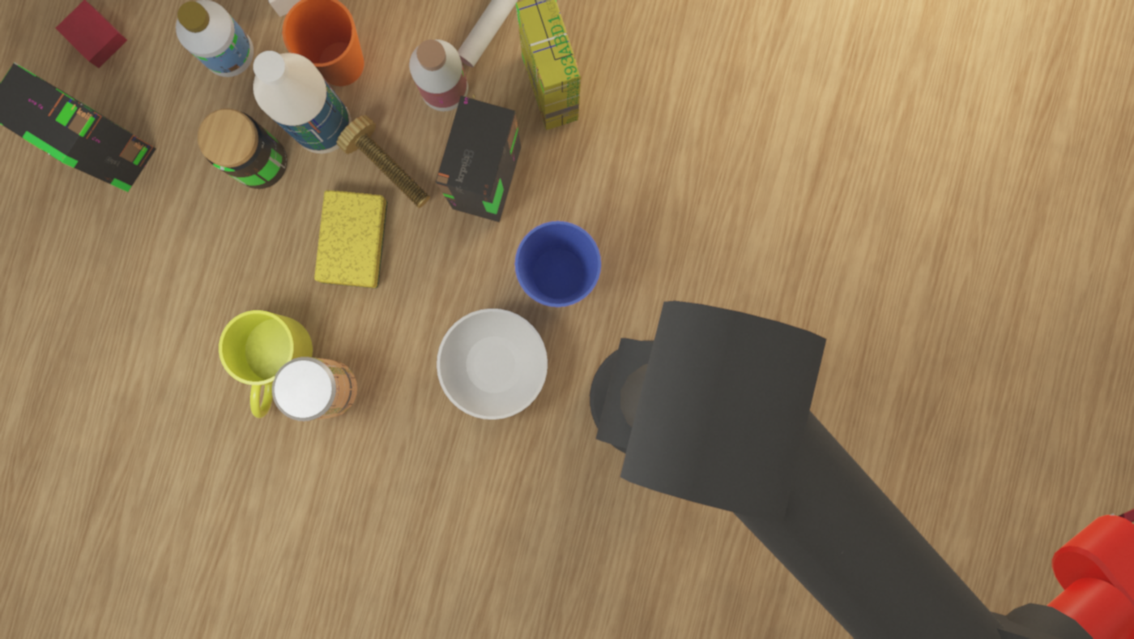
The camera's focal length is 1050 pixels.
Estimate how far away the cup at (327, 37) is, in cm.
110.6
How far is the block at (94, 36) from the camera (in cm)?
113.9
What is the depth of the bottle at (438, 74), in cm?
113.6
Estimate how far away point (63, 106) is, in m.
1.062
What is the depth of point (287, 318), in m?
1.179
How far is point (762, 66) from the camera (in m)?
1.235
